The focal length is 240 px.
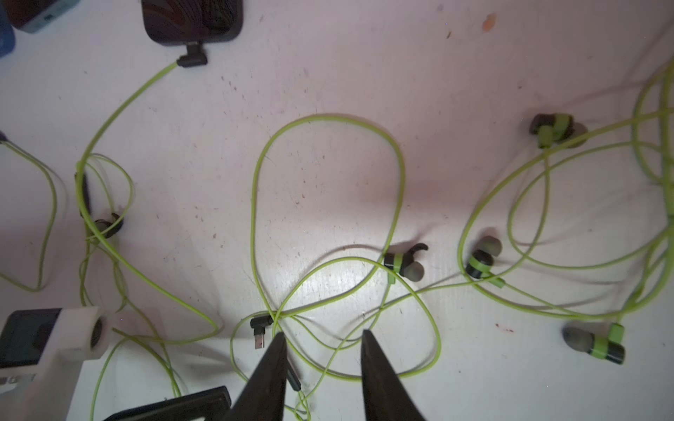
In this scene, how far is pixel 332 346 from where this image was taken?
185 mm

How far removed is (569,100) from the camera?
0.412 feet

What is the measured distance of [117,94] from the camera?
0.184m

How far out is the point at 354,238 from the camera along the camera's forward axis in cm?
16.5

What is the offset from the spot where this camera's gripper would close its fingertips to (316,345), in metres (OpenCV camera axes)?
(-0.008, 0.050, 0.093)

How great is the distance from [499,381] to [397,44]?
216mm

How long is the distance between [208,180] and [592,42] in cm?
24.0

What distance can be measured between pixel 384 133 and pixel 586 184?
0.373 ft

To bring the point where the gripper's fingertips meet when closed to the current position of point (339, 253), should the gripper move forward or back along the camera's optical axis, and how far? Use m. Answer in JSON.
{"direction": "forward", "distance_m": 0.074}

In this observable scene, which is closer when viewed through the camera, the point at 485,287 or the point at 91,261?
the point at 485,287

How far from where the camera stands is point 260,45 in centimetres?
15.4

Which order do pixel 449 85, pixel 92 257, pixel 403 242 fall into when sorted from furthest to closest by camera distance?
1. pixel 92 257
2. pixel 403 242
3. pixel 449 85

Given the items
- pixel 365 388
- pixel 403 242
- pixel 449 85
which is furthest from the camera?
pixel 403 242

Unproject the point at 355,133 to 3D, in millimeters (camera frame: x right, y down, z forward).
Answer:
(19, -46, 152)

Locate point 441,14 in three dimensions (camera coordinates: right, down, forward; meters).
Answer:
(0.065, -0.101, 0.131)

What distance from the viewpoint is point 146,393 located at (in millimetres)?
242

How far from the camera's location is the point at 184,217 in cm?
19.2

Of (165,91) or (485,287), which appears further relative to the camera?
(165,91)

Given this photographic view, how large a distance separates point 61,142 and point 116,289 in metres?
0.131

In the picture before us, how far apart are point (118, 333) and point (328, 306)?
220 mm

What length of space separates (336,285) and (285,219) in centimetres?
5.9

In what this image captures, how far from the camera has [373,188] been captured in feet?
0.511

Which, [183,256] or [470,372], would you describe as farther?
[183,256]

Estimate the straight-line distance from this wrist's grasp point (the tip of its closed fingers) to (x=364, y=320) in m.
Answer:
0.083

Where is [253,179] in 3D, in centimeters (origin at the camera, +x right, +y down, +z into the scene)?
(-5.2, -2.1, 17.2)

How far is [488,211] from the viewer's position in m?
0.144

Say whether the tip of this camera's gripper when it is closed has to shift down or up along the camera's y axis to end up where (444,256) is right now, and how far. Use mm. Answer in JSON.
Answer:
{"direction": "up", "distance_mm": 22}
